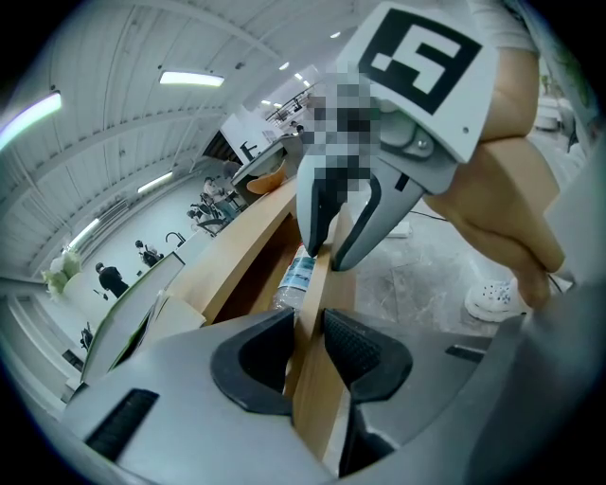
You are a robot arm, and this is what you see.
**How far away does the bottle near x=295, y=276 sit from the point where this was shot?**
0.143 metres

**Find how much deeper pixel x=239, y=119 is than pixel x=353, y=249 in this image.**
2.678 metres

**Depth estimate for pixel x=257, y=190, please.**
0.647 metres

